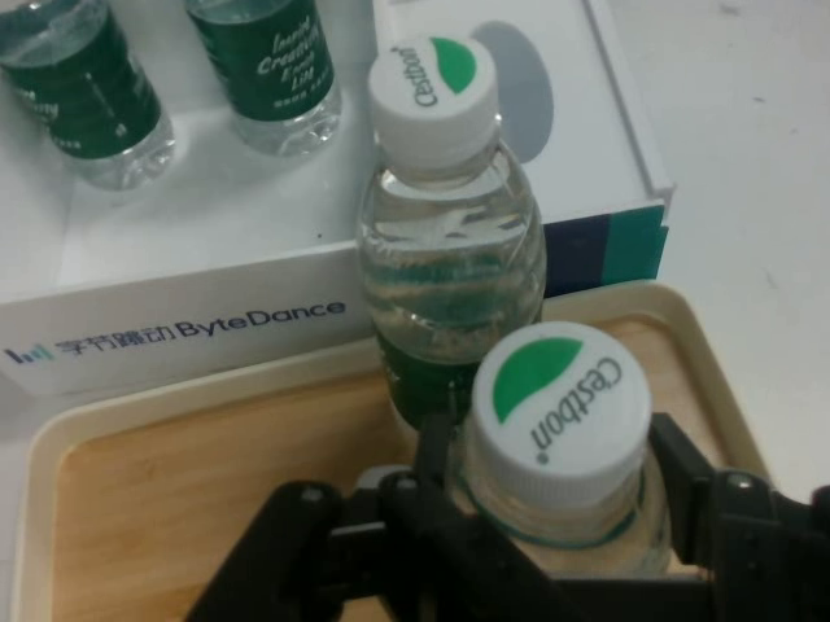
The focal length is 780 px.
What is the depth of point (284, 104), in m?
0.405
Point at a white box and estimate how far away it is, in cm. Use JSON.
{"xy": [237, 240], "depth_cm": 41.7}
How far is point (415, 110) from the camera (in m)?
0.187
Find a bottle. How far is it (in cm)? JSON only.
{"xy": [68, 61], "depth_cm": 36.7}
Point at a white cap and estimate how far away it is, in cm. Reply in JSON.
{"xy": [433, 96], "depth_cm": 18.9}
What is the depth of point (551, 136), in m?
0.332
